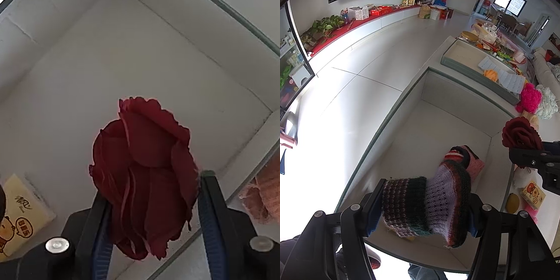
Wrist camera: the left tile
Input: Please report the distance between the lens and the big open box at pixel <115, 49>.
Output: About 280 mm.
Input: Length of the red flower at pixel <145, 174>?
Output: It's about 59 mm long.
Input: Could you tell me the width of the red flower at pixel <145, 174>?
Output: Roughly 36 mm.
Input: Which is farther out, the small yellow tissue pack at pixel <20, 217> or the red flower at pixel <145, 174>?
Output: Probably the small yellow tissue pack.
